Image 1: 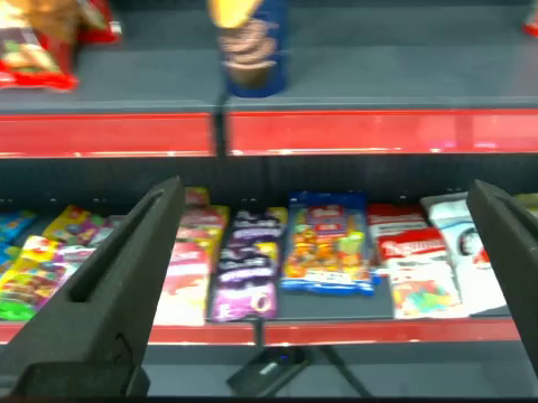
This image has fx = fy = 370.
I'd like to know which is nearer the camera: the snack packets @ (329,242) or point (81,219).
the snack packets @ (329,242)

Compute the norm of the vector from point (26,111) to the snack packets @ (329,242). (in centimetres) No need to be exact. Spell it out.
fifty centimetres

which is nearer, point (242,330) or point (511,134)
point (511,134)

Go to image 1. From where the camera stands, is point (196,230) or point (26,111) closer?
point (26,111)

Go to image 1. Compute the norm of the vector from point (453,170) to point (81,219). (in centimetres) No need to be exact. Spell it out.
seventy-eight centimetres

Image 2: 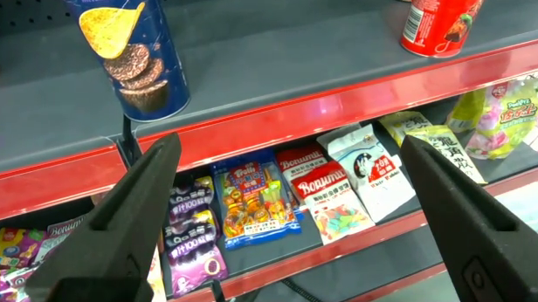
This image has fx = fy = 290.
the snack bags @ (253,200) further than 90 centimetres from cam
nope

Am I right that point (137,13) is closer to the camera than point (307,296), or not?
yep

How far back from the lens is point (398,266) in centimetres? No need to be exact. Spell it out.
ninety-five centimetres

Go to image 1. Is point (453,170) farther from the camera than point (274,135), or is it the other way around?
point (453,170)

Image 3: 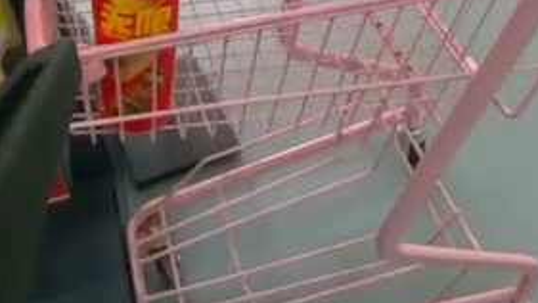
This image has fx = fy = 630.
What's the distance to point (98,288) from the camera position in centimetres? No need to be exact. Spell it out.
ninety-eight centimetres

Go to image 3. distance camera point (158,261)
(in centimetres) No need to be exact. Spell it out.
one hundred nine centimetres

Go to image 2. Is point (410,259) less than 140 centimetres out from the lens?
yep

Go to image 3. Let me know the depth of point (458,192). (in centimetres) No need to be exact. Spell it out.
one hundred twenty-six centimetres

